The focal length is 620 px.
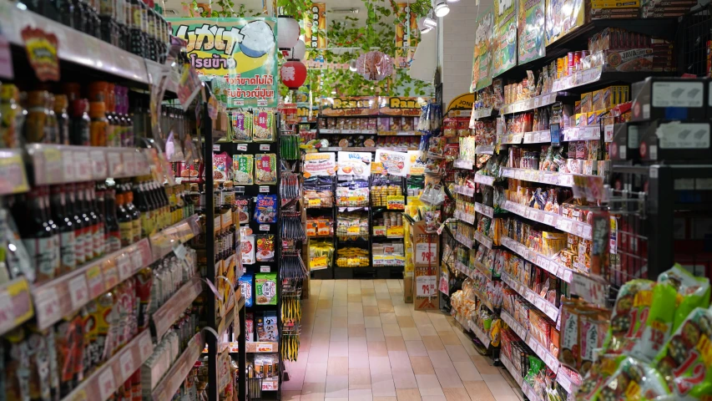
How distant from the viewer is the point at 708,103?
5.83 ft

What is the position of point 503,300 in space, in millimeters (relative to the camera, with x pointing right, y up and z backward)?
(1292, -872, -5441)

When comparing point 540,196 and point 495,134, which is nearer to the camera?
point 540,196

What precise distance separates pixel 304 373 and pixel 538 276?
2294 millimetres

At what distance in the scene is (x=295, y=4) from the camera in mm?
8047

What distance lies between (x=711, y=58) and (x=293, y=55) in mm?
5606

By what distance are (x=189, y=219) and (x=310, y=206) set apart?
7139mm

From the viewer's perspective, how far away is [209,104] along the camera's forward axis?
2867 mm

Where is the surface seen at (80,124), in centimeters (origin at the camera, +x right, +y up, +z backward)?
(-73, 20, -165)

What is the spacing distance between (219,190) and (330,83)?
1238 cm

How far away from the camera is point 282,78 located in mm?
7266

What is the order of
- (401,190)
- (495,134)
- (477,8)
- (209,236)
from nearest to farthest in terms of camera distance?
(209,236) < (495,134) < (477,8) < (401,190)

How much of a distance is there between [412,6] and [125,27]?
10.00m

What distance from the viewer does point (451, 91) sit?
8.08 m

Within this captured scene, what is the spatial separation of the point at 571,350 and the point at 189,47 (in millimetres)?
4160

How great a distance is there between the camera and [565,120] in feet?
13.1

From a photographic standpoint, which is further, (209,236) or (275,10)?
(275,10)

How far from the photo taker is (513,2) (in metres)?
4.86

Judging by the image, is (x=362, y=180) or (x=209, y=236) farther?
(x=362, y=180)

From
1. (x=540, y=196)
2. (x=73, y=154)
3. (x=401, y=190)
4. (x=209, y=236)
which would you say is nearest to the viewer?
(x=73, y=154)

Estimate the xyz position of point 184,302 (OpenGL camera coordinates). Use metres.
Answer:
(-0.68, -0.40, -2.46)

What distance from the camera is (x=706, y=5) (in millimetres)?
3020

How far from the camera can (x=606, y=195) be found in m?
1.78
